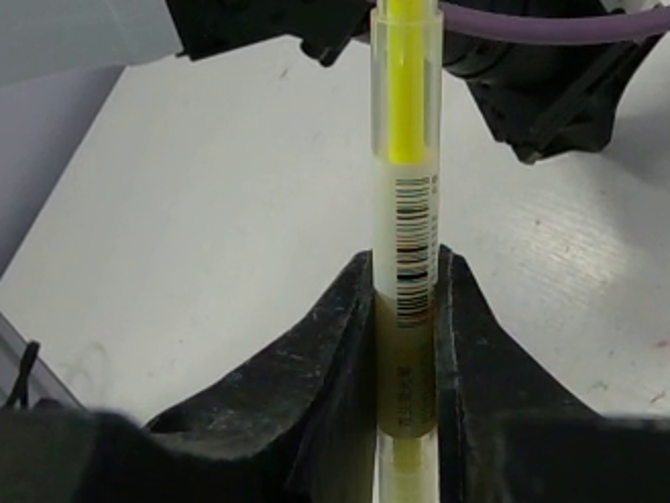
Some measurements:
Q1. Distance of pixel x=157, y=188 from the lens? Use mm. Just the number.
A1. 710

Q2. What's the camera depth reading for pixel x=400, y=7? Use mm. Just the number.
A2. 104

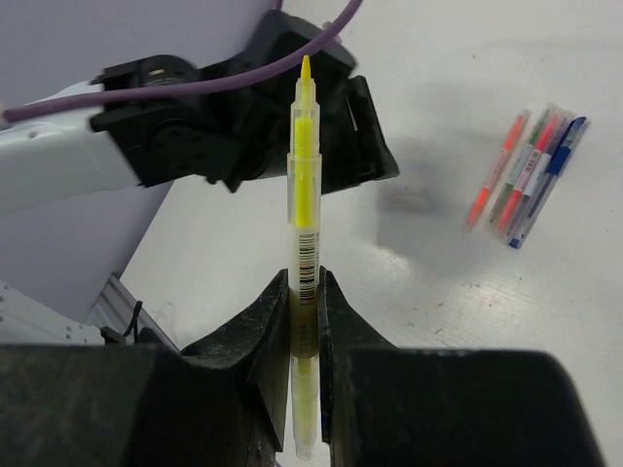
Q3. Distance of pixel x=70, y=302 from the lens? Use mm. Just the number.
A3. 744

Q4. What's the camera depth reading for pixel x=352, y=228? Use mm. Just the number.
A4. 497

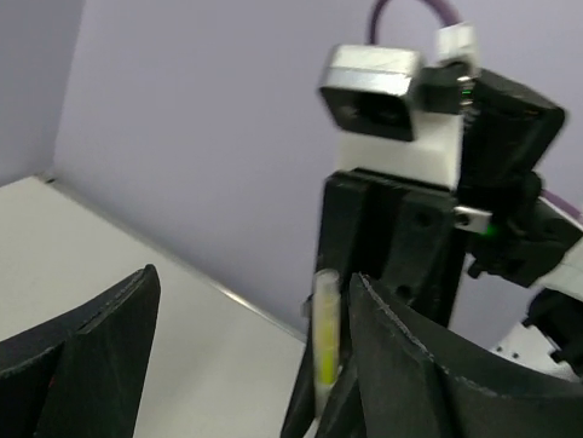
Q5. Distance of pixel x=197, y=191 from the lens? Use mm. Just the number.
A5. 864

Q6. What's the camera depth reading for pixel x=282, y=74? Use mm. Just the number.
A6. 743

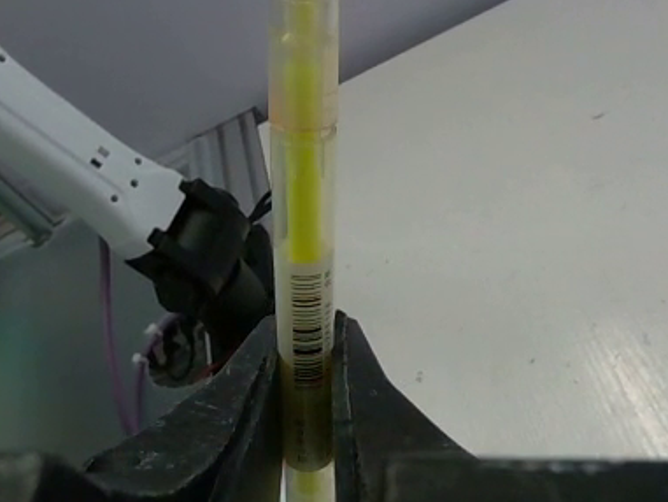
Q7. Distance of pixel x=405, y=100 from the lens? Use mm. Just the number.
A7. 720

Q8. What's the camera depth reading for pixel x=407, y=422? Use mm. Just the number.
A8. 87

